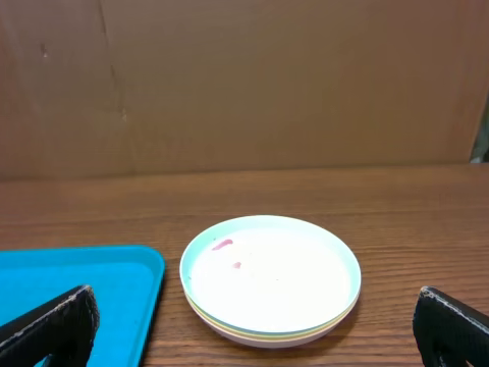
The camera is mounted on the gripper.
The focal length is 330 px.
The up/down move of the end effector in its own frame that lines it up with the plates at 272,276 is 0.17 m down.
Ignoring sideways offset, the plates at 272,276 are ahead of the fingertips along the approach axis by 0.21 m.
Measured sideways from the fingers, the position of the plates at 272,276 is 0.02 m to the right.
